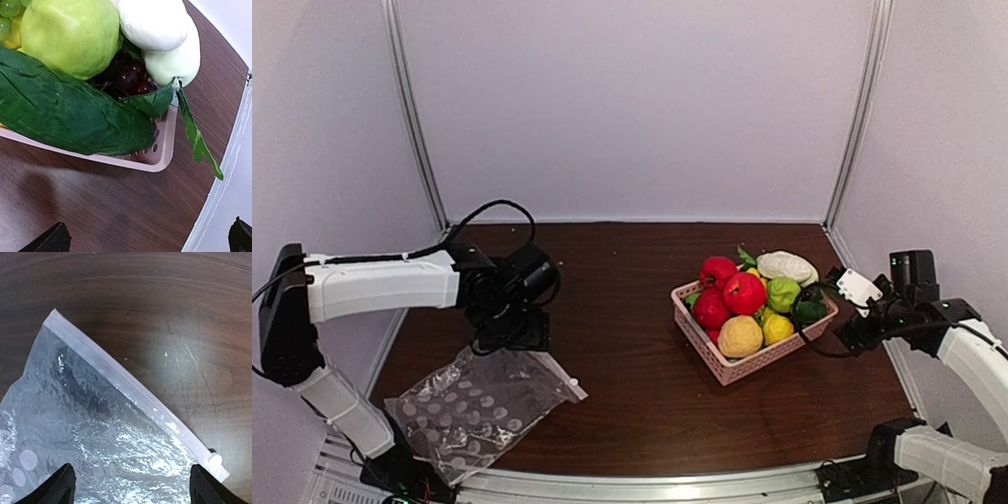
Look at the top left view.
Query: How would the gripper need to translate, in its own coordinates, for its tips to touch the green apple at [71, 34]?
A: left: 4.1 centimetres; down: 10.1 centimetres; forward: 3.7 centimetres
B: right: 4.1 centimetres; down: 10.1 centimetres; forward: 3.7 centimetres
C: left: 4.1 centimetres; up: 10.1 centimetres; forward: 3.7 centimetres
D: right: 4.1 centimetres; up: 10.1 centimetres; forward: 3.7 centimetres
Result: C
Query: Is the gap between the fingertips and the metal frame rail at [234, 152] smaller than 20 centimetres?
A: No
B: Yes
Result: A
